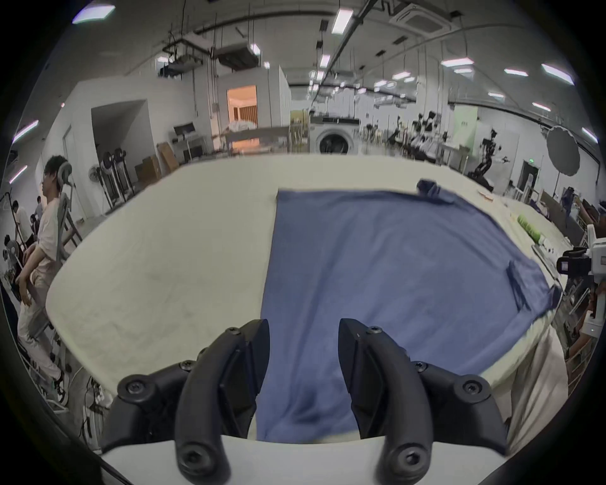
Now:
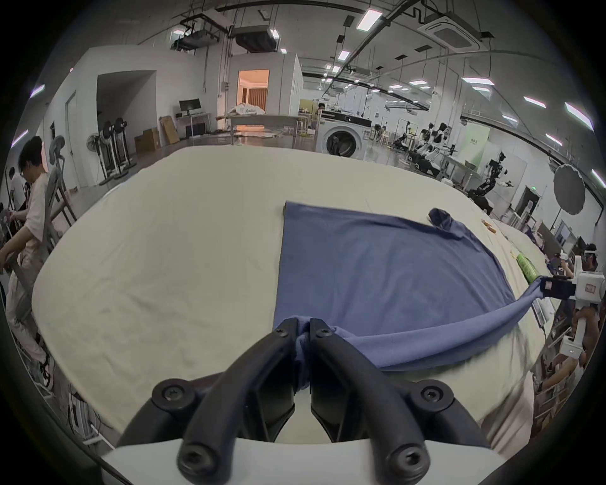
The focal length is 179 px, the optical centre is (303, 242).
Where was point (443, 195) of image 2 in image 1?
[435, 174]
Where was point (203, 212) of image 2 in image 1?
[206, 209]
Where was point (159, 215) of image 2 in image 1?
[167, 216]
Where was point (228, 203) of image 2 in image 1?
[228, 200]
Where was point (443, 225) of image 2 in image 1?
[431, 192]
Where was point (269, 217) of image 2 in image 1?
[264, 205]
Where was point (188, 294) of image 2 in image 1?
[193, 266]
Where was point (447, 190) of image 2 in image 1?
[440, 171]
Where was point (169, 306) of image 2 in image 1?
[176, 277]
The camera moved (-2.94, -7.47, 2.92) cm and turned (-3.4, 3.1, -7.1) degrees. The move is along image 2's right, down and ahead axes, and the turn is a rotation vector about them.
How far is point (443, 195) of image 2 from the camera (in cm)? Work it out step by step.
Same point in image 1: (435, 174)
Lens distortion: too large to triangulate
Depth ≈ 77.1 cm
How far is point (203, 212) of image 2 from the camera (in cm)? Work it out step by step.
Same point in image 1: (206, 209)
Lens distortion: too large to triangulate
Depth ≈ 37.5 cm
